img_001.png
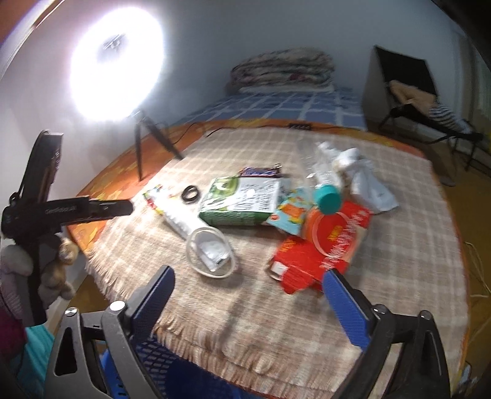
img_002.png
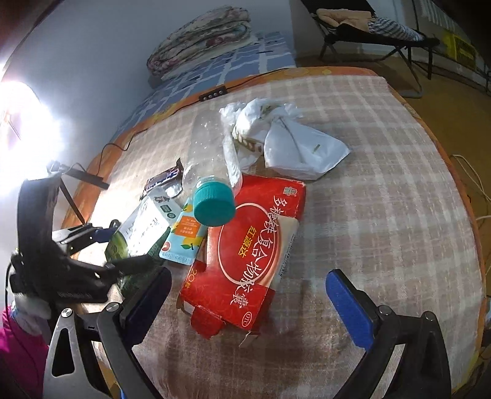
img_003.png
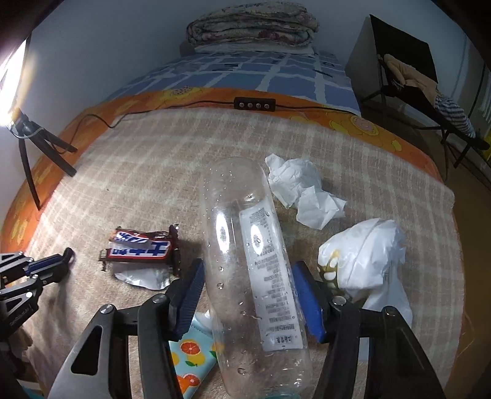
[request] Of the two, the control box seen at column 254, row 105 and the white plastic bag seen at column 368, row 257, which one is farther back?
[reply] control box
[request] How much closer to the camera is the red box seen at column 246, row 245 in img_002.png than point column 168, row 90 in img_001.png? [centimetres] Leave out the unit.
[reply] 69.8
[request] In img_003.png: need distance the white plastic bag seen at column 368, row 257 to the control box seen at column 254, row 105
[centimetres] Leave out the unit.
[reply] 28.0
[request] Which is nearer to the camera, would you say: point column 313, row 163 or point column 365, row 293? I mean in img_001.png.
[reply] point column 365, row 293
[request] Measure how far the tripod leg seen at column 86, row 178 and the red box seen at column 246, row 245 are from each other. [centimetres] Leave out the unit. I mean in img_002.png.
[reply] 43.7
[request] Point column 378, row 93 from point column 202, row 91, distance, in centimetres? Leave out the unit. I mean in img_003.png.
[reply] 94.6
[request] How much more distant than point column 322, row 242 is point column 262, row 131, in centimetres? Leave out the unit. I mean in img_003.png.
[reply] 7.8
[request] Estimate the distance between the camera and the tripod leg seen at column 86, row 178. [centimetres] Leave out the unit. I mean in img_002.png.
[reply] 32.7
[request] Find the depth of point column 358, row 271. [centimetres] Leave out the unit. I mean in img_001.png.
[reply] 18.7
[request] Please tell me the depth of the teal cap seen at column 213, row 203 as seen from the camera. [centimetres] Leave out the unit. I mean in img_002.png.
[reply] 13.0
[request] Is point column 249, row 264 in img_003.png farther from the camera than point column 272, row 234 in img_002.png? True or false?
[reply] false
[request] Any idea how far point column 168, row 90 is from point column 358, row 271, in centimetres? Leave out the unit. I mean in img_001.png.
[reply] 117.5
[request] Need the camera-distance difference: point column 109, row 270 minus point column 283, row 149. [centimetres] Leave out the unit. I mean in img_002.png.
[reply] -4.4
